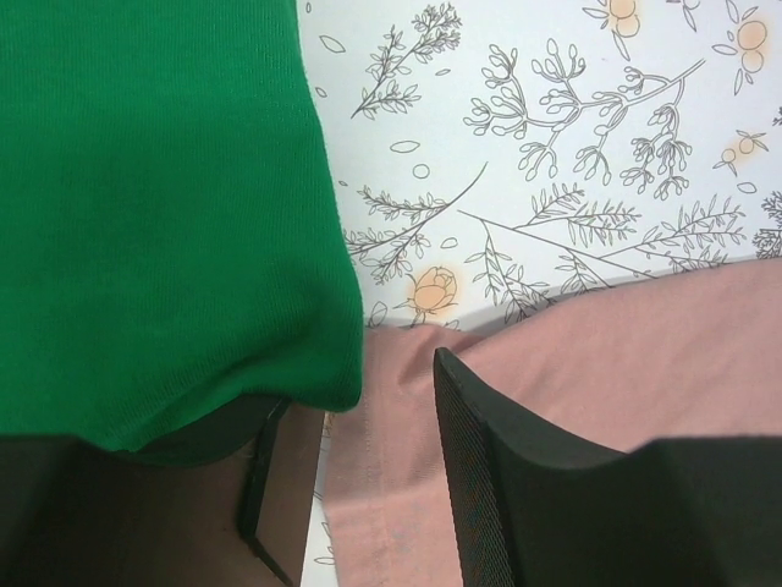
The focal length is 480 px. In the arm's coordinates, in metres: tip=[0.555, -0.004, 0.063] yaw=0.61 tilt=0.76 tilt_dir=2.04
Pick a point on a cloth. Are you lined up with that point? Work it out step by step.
Cloth: pixel (626, 366)
Spot straight below the gripper: (363, 327)
Error right in the image ~ 0.117 m
Error up in the image ~ -0.019 m
Image right, in the arm's axes = (cos(yaw), sin(yaw)) = (cos(0.61), sin(0.61)) = (0.820, 0.573)
Image up, in the arm's axes = (-sin(yaw), cos(yaw)) = (-0.573, 0.820)
Move = error right * image right + error up * image up = 0.117 * (0.820, 0.573) + (-0.019) * (-0.573, 0.820) = (0.107, 0.051) m
Goal = tip + move = (0.555, -0.004) + (0.107, 0.051) = (0.662, 0.047) m
Distance to move = sqrt(0.107**2 + 0.051**2) = 0.119 m
Lined up (within 0.02 m)? 0.119 >= 0.02, so no
